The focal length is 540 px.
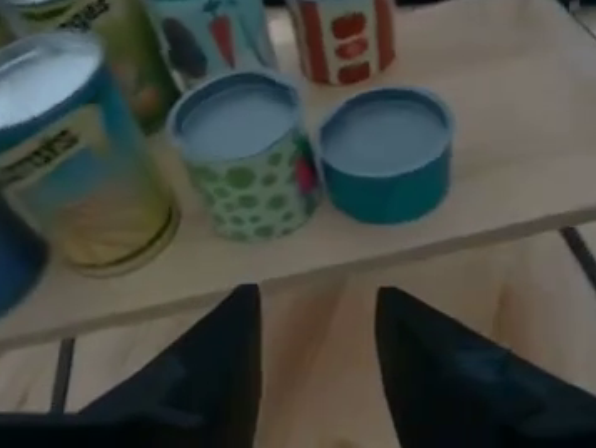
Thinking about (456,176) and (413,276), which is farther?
(413,276)

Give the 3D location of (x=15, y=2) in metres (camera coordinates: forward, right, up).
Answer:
(0.277, -0.149, 0.117)

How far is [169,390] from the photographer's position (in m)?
0.063

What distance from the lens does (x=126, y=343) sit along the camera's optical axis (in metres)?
0.421

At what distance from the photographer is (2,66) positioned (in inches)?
9.13

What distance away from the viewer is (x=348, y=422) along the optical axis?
13.77 inches

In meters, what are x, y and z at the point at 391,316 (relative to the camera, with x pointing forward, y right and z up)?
(0.096, 0.016, -0.016)

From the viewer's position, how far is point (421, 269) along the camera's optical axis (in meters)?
0.414

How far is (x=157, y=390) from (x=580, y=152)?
258mm

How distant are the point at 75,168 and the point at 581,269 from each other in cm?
34.3

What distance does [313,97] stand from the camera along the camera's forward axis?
334 millimetres

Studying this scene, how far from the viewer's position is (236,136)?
243 millimetres

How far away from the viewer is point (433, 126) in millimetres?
257

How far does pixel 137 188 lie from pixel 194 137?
3.6cm

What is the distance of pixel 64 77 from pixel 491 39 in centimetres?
25.2

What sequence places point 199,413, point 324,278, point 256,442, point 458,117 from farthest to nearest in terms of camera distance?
point 256,442 → point 458,117 → point 324,278 → point 199,413

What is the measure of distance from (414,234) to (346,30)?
0.424 feet

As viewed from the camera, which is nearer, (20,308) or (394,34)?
(20,308)

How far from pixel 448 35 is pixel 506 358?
313 mm

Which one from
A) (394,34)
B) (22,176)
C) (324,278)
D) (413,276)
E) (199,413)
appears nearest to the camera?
(199,413)

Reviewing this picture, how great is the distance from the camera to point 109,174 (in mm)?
233

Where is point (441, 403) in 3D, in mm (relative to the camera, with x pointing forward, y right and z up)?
(76, 20, -25)

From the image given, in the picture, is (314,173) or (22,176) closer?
(22,176)
